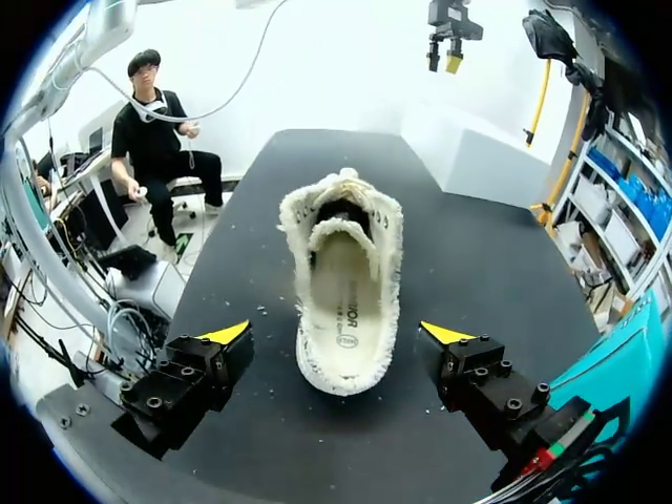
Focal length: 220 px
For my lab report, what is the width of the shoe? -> 77 millimetres
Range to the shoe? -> 218 millimetres
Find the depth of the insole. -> 185 millimetres
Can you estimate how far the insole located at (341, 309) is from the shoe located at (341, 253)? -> 58 millimetres
